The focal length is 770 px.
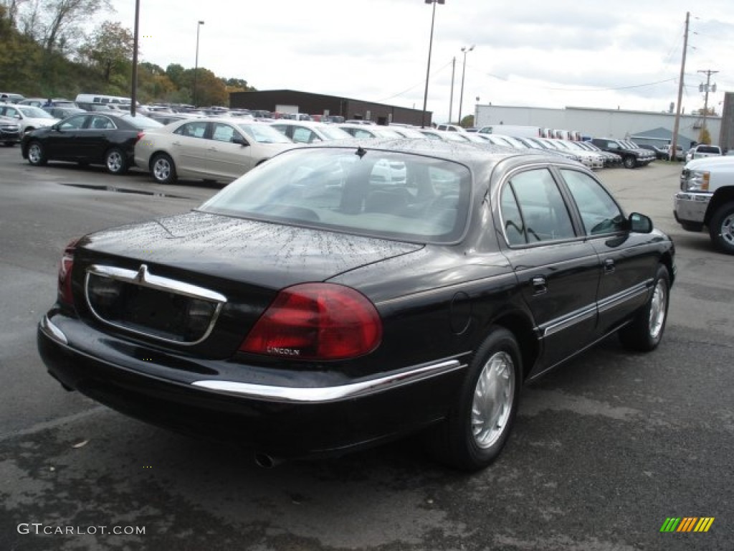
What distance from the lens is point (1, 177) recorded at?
16188 millimetres

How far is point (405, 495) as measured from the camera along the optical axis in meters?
3.46

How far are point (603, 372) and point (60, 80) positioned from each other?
2989 inches

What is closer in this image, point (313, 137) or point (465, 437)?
point (465, 437)

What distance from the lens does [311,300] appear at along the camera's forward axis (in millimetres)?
2910

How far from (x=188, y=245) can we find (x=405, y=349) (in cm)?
105

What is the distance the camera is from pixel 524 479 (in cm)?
367

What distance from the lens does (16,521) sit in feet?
10.0

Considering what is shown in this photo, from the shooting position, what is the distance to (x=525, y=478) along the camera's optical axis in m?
3.68

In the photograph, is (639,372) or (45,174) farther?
(45,174)

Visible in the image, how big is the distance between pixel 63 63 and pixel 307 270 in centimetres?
7840

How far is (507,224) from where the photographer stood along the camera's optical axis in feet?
13.1

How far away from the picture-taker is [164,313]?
10.3 feet

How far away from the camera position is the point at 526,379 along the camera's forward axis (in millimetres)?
4137

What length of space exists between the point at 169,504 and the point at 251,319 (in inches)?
37.3

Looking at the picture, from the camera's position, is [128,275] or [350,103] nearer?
[128,275]

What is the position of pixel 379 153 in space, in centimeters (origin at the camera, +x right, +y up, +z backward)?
(7, 69, -435)

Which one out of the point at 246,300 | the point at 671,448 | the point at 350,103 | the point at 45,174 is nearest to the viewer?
the point at 246,300

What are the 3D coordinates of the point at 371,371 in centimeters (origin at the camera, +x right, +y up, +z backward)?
(2, -37, -298)

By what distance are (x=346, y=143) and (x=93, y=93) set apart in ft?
258

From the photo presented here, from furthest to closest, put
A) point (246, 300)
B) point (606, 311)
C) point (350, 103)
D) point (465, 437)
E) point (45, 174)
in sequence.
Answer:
1. point (350, 103)
2. point (45, 174)
3. point (606, 311)
4. point (465, 437)
5. point (246, 300)

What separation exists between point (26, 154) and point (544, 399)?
18298mm

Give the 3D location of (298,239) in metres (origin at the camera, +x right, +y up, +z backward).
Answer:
(-0.31, 0.17, -3.51)
